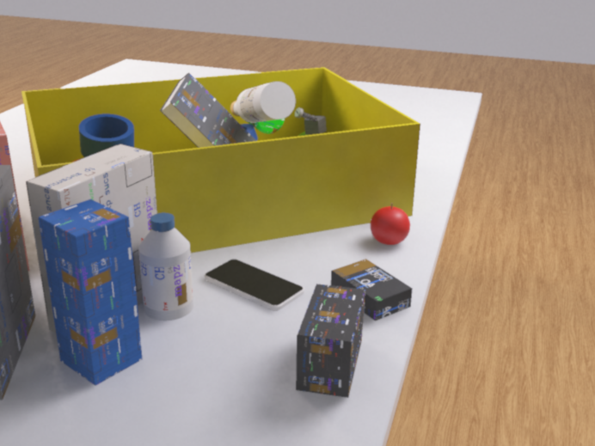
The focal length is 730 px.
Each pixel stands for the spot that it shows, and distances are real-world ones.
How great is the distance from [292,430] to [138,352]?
222 millimetres

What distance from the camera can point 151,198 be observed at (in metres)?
0.968

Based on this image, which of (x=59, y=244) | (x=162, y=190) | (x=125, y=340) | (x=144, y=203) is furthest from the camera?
(x=162, y=190)

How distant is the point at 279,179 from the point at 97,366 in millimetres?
433

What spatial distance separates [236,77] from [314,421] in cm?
85.3

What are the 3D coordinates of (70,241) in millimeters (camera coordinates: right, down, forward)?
(-239, 19, 770)

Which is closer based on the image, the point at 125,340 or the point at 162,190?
the point at 125,340

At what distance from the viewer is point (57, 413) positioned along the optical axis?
801 millimetres

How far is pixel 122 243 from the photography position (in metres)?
0.810

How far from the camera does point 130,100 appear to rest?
140.2 centimetres

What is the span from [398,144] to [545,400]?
3.114ft

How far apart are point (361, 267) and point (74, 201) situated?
408 millimetres

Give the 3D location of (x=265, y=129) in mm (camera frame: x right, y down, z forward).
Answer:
(-60, -175, 1354)

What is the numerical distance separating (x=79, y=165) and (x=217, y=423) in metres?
0.359

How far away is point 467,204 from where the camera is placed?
287.9 centimetres

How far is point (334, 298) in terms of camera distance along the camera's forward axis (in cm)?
87.5

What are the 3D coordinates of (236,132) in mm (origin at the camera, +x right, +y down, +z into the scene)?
(-103, -154, 1239)

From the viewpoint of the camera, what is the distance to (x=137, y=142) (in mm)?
1442

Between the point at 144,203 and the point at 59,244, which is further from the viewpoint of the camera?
the point at 144,203

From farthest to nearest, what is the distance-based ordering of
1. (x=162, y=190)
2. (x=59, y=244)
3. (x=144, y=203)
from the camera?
(x=162, y=190)
(x=144, y=203)
(x=59, y=244)

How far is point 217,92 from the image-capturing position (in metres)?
1.461

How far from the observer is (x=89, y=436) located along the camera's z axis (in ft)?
2.526
